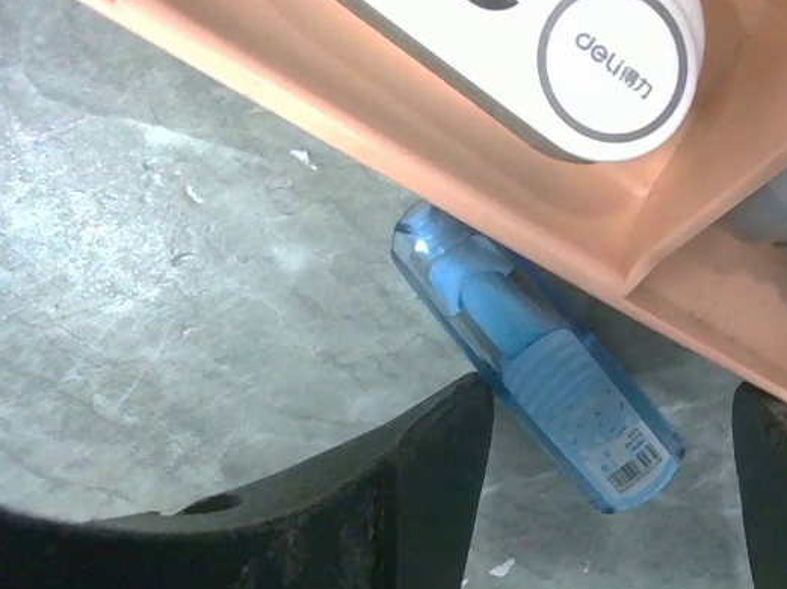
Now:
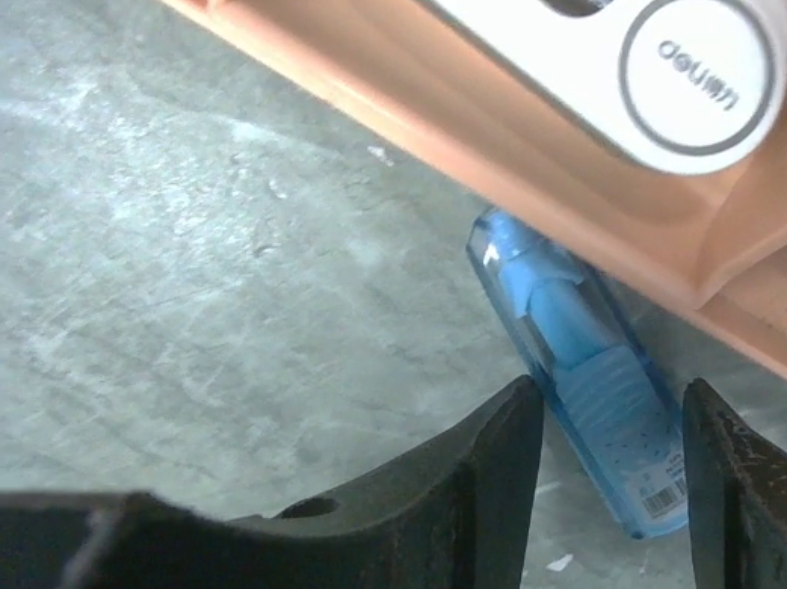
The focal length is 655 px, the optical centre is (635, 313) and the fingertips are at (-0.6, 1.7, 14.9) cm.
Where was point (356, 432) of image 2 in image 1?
[285, 444]
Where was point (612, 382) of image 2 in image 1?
[558, 365]
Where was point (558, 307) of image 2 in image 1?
[492, 298]
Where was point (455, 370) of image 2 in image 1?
[388, 375]
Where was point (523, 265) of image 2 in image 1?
[450, 262]
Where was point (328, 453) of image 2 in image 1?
[255, 467]
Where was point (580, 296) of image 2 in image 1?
[514, 285]
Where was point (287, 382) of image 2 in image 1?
[210, 395]
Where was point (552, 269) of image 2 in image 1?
[480, 264]
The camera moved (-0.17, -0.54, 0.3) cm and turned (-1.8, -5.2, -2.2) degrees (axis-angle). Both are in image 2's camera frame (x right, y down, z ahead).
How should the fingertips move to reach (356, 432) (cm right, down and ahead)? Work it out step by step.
In image 1: (285, 444)
Lens distortion: small
Corrected for the turn = (285, 444) rotated by (1.8, 5.2, 2.2) degrees = (356, 406)
Parallax in y = 406 − 432 = -26 px
Pixels from centre = 406 − 313 = 93 px
Depth = (focal length × move down − pixels from centre × move ahead) / parallax = (655 × (-0.54) − 93 × 0.3) / (-26) = (-353.7 − 27.9) / (-26) = -381.6 / (-26) = 14.7 cm
Right of the camera = (x − centre x) × depth / focal length = (356 − 635) × 14.7 / 655 = -6.3 cm
Down from the camera = (y − centre y) × depth / focal length = (432 − 313) × 14.7 / 655 = 2.7 cm
Offset = (right, down, depth) − fingertips = (-6.3, 2.7, 14.7) − (-0.6, 1.7, 14.9) = (-5.7, 1.0, -0.2) cm
Is that point where the fingertips would close? no
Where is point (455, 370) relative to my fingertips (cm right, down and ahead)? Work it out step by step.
In image 1: (388, 375)
Lens distortion: small
Corrected for the turn = (388, 375) rotated by (1.8, 5.2, 2.2) degrees = (453, 345)
Parallax in y = 345 − 370 = -25 px
Pixels from centre = 345 − 313 = 32 px
Depth = (focal length × move down − pixels from centre × move ahead) / parallax = (655 × (-0.54) − 32 × 0.3) / (-25) = (-353.7 − 9.6) / (-25) = -363.3 / (-25) = 14.5 cm
Right of the camera = (x − centre x) × depth / focal length = (455 − 635) × 14.5 / 655 = -4.0 cm
Down from the camera = (y − centre y) × depth / focal length = (370 − 313) × 14.5 / 655 = 1.3 cm
Offset = (right, down, depth) − fingertips = (-4.0, 1.3, 14.5) − (-0.6, 1.7, 14.9) = (-3.4, -0.4, -0.4) cm
Is that point where the fingertips would close? maybe
